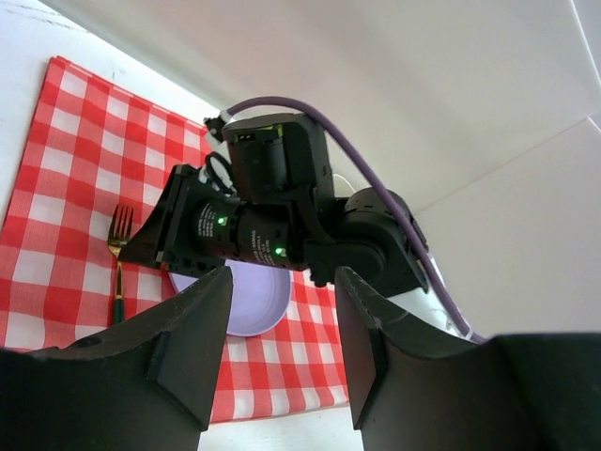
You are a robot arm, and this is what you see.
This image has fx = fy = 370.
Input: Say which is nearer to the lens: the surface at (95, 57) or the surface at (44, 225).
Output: the surface at (44, 225)
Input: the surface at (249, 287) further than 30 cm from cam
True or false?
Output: true
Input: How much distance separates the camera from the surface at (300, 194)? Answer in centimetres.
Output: 25.8 cm
